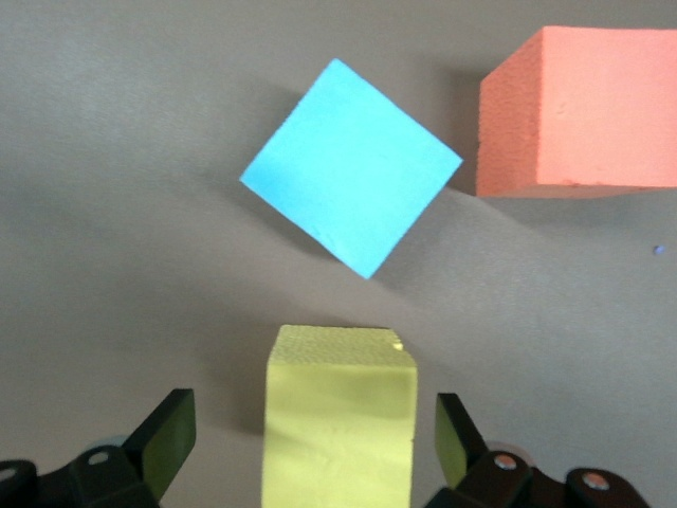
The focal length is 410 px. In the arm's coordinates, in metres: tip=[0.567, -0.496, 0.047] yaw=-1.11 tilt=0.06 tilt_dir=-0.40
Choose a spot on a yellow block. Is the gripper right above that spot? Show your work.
Yellow block: at (342, 383)
Where the gripper would land: (316, 413)
Offset right in the picture ≈ 0.010 m
Offset up in the picture ≈ 0.016 m
Picture right, in the arm's axes = (cos(yaw), sin(yaw)) = (cos(-1.11), sin(-1.11)) = (0.445, -0.896)
Picture up, in the arm's axes = (-sin(yaw), cos(yaw)) = (0.896, 0.445)
Move = offset right × picture right + offset up × picture up = 0.010 × (0.445, -0.896) + 0.016 × (0.896, 0.445) = (0.019, -0.002) m
Target = tip + move = (0.567, -0.496) + (0.019, -0.002) = (0.586, -0.498) m
Length of the move = √(0.019² + (-0.002)²) = 0.019 m
Lined up (within 0.02 m)? 0.019 < 0.02, so yes
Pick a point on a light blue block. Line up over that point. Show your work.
Light blue block: at (351, 169)
Where the gripper would land: (316, 413)
Offset right in the picture ≈ 0.016 m
Offset up in the picture ≈ 0.095 m
Picture right, in the arm's axes = (cos(yaw), sin(yaw)) = (cos(-1.11), sin(-1.11)) = (0.445, -0.896)
Picture up, in the arm's axes = (-sin(yaw), cos(yaw)) = (0.896, 0.445)
Move = offset right × picture right + offset up × picture up = 0.016 × (0.445, -0.896) + 0.095 × (0.896, 0.445) = (0.092, 0.028) m
Target = tip + move = (0.567, -0.496) + (0.092, 0.028) = (0.659, -0.468) m
Length of the move = √(0.092² + 0.028²) = 0.096 m
Lined up already (within 0.02 m)? 0.096 ≥ 0.02, so no
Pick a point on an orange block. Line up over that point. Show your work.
Orange block: at (579, 108)
Where the gripper would land: (316, 413)
Offset right in the picture ≈ 0.103 m
Offset up in the picture ≈ 0.117 m
Picture right, in the arm's axes = (cos(yaw), sin(yaw)) = (cos(-1.11), sin(-1.11)) = (0.445, -0.896)
Picture up, in the arm's axes = (-sin(yaw), cos(yaw)) = (0.896, 0.445)
Move = offset right × picture right + offset up × picture up = 0.103 × (0.445, -0.896) + 0.117 × (0.896, 0.445) = (0.151, -0.040) m
Target = tip + move = (0.567, -0.496) + (0.151, -0.040) = (0.718, -0.536) m
Length of the move = √(0.151² + (-0.040)²) = 0.156 m
Lined up already (within 0.02 m)? 0.156 ≥ 0.02, so no
